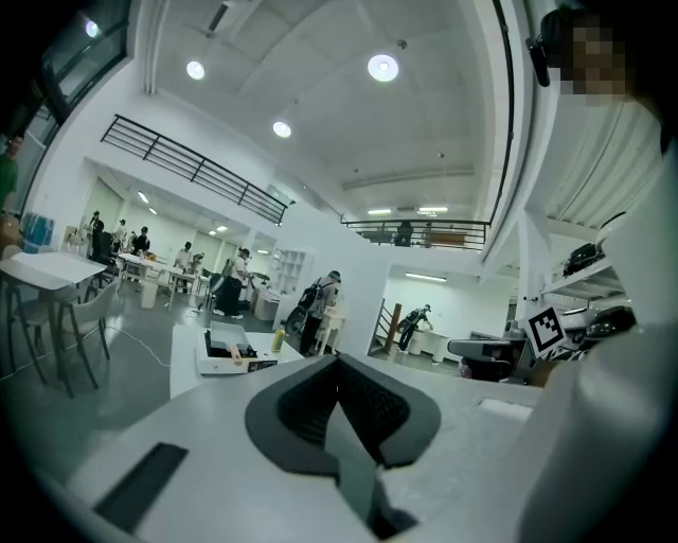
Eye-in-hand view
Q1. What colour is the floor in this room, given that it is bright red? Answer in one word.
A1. Grey

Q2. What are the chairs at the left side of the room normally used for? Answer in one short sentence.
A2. They are used for sitting on.

Q3. From where the camera sits, does the spot seen at <225, 334> lie nearer than the surface at <473, 283>?
A3. yes

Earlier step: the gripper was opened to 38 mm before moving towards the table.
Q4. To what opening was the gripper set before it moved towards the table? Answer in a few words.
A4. 38 mm

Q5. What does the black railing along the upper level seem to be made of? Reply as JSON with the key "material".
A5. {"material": "metal"}

